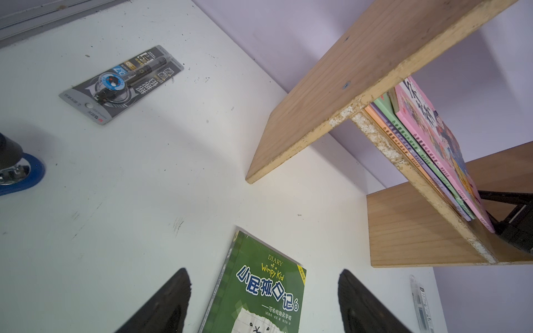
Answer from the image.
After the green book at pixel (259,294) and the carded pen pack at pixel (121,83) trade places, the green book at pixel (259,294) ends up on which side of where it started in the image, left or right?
left
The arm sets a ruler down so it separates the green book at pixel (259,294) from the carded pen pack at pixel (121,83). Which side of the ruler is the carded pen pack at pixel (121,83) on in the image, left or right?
left
